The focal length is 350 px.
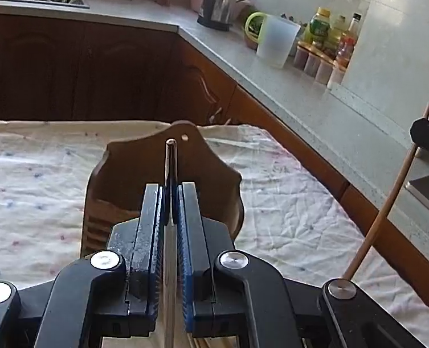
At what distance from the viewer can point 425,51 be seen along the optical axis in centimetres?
78.9

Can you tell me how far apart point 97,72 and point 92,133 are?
787mm

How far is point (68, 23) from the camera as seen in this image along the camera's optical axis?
106.7 cm

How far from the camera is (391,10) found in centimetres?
85.8

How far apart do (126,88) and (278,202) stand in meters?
0.950

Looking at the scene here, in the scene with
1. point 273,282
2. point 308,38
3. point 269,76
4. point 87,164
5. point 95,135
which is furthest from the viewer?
point 308,38

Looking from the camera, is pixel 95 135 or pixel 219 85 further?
pixel 219 85

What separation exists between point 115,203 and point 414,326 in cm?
46.4

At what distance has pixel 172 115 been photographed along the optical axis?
4.400 feet

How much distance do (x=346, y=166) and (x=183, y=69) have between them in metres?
0.779

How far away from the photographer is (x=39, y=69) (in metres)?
1.127

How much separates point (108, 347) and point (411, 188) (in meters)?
0.635

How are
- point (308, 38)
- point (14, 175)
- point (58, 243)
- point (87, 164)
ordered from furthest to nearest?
1. point (308, 38)
2. point (87, 164)
3. point (14, 175)
4. point (58, 243)

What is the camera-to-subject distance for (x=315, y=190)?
66.5cm

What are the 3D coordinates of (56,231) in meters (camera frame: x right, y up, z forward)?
(-0.190, -0.077, 0.402)

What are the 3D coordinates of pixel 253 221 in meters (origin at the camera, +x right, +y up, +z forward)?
(0.062, -0.074, 0.546)

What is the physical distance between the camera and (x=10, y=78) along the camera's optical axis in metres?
1.090

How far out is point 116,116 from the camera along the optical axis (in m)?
1.404

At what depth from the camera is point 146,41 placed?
1.249 m

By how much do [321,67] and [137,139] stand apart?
969 mm

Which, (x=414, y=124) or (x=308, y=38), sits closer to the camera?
(x=414, y=124)

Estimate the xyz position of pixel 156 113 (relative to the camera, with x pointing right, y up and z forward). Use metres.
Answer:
(-0.247, 0.260, 1.471)
